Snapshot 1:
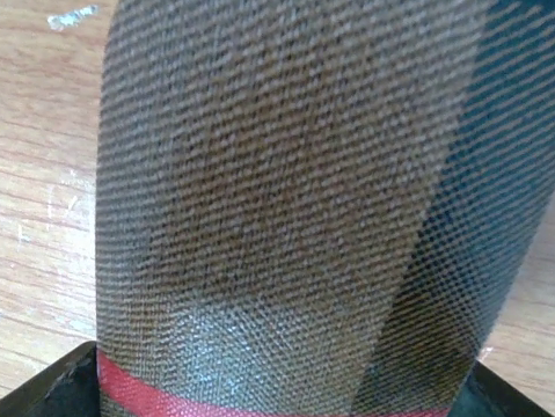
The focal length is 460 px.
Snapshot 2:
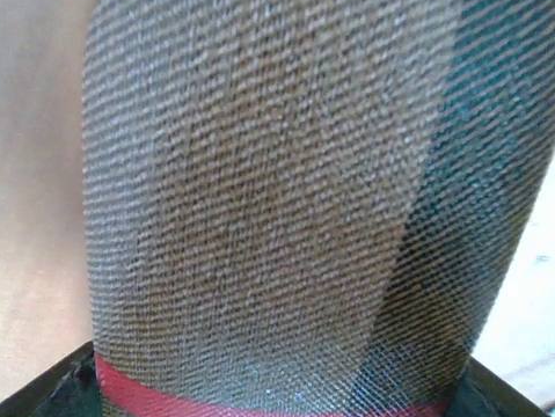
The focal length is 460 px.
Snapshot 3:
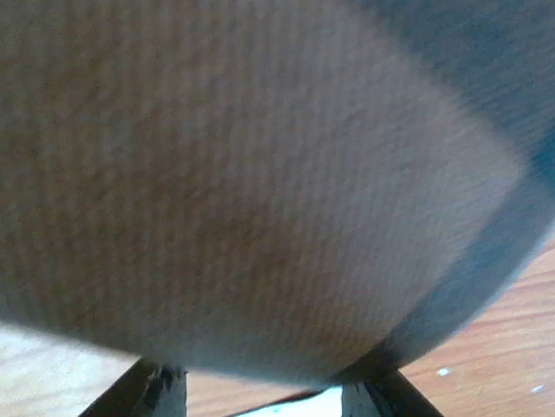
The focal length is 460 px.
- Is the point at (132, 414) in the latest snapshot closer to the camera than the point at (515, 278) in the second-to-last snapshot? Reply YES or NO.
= YES.
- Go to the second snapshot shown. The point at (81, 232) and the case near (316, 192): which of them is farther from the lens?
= point at (81, 232)
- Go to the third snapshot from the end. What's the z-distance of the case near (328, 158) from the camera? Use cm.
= 5.4
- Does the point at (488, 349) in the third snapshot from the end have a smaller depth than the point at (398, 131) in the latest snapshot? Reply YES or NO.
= NO.
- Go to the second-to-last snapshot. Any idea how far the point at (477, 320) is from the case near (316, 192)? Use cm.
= 3.4
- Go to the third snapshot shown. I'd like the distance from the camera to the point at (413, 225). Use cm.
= 8.7
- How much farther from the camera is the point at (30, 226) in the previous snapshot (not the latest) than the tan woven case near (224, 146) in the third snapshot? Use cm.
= 3.6
